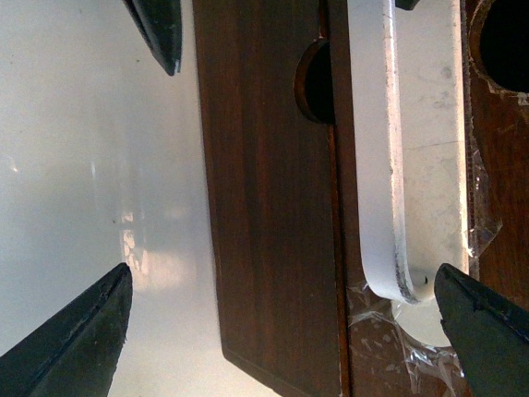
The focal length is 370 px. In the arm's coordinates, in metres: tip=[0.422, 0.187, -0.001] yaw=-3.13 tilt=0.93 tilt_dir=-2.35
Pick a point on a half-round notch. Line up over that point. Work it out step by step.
Half-round notch: at (315, 83)
Going straight down, the gripper lands at: (75, 243)
Offset right in the image ≈ 0.061 m
Offset up in the image ≈ 0.079 m
Image right, in the arm's axes = (cos(yaw), sin(yaw)) = (cos(-3.13), sin(-3.13)) = (-1.000, -0.012)
Image up, in the arm's axes = (-sin(yaw), cos(yaw)) = (0.012, -1.000)
Move = offset right · image right + offset up · image up = 0.061 · (-1.000, -0.012) + 0.079 · (0.012, -1.000) = (-0.060, -0.080) m
Target = tip + move = (0.422, 0.187) + (-0.060, -0.080) = (0.362, 0.107) m
Distance to move = √((-0.060)² + (-0.080)²) = 0.100 m
Already lined up (within 0.02 m)? 0.100 ≥ 0.02, so no
